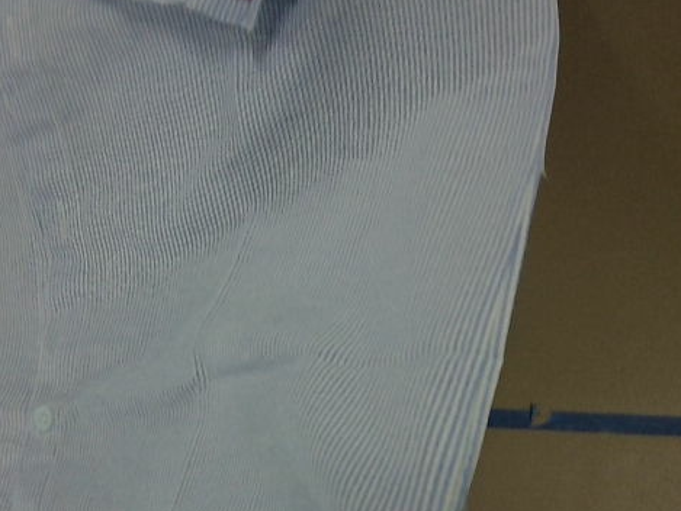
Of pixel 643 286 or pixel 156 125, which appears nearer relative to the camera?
pixel 643 286

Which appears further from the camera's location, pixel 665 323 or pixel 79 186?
pixel 79 186

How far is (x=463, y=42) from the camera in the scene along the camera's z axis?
26.9cm

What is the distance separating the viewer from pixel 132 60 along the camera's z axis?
324mm

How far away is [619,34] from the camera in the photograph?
27.1cm

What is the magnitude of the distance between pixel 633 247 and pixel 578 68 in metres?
0.079

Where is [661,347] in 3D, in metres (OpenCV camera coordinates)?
(0.142, 0.041, 0.290)

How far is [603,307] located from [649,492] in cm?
9.2

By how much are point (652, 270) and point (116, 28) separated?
26.8 centimetres

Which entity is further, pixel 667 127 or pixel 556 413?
pixel 556 413

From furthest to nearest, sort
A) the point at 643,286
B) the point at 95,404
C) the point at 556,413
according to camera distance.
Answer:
the point at 95,404 → the point at 556,413 → the point at 643,286

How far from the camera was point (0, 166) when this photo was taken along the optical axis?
356 mm

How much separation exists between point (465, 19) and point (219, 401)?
19.3cm

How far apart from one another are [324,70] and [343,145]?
32mm

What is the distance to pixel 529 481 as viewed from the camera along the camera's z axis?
320 millimetres

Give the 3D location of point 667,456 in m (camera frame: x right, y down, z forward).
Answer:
(0.150, 0.092, 0.298)

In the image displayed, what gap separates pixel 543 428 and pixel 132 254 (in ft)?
0.699

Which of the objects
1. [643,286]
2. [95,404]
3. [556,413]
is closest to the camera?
[643,286]

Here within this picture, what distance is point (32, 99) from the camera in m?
0.343

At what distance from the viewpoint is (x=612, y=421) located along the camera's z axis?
0.303 m

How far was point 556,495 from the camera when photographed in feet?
1.040

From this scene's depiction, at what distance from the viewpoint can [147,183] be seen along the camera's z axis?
0.320m

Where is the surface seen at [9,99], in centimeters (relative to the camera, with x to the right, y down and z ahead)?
(-16.5, -7.8, 34.7)
